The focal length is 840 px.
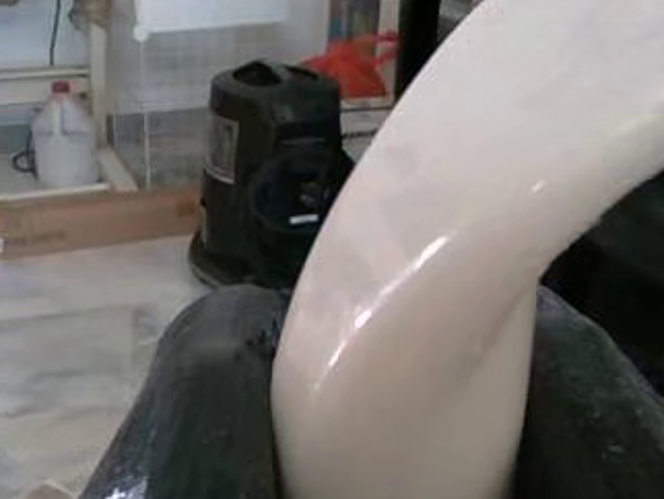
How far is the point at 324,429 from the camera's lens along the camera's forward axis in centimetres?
6.1

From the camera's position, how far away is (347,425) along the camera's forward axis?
6.1 cm

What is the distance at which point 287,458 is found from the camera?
64mm

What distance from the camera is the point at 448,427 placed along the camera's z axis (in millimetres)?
61
